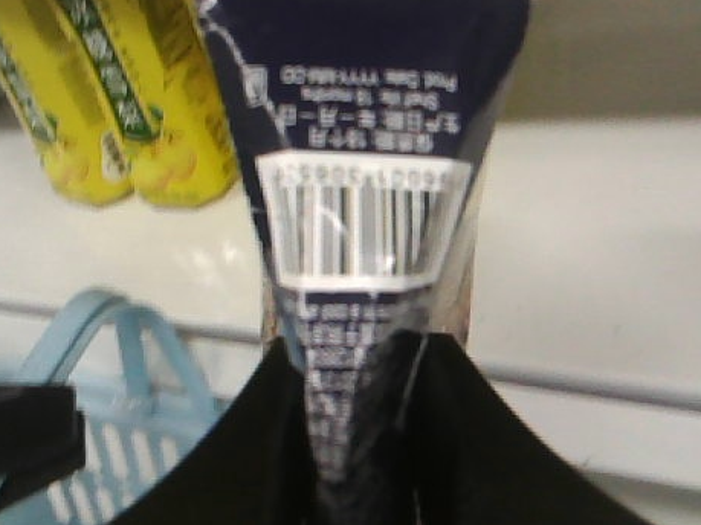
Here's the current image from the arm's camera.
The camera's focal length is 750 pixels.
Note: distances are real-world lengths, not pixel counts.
How distant is pixel (654,373) from pixel (321,392)?
Straight line: 0.21 m.
In terms of depth, which comes first from the camera: pixel (654,373) or pixel (381,270)?
The nearer one is pixel (381,270).
What depth would a depth sensor at the camera report for pixel (321,392)?
Its depth is about 0.09 m.
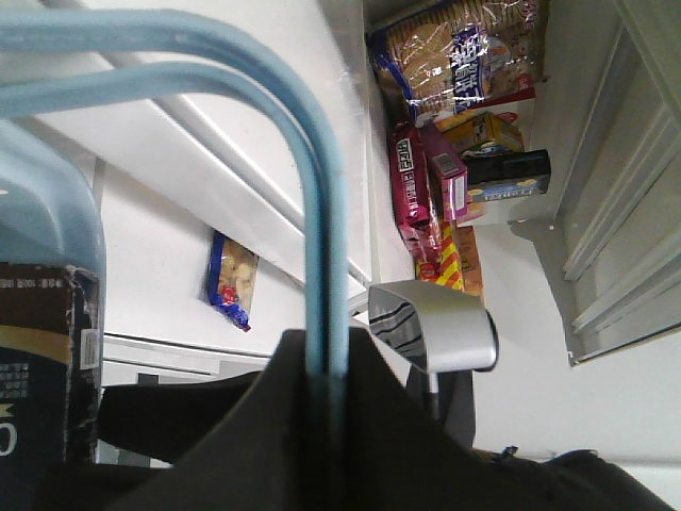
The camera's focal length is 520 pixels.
How distant is pixel (365,356) from pixel (594,77)?
Straight line: 0.69 m.
In terms of depth, which comes first from the camera: pixel (113,51) or pixel (315,35)?
The nearer one is pixel (113,51).
What depth would a depth sensor at the camera report for pixel (90,343)?
Its depth is about 0.23 m.
